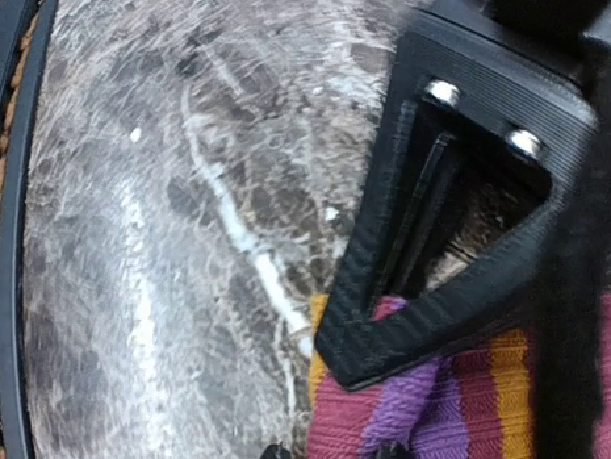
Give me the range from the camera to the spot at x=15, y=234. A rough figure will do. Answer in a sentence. I'd estimate 127 mm.
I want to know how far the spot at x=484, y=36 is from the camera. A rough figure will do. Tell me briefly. 75 mm.
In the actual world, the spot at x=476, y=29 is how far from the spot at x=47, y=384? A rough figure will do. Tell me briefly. About 137 mm apart.
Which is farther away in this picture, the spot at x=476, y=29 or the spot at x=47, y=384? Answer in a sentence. The spot at x=47, y=384 is the more distant one.
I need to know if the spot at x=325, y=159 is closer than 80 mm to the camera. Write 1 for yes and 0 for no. 0
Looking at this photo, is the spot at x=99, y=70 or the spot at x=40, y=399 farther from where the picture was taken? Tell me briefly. Probably the spot at x=99, y=70.
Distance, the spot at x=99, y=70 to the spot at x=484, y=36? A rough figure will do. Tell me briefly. roughly 142 mm
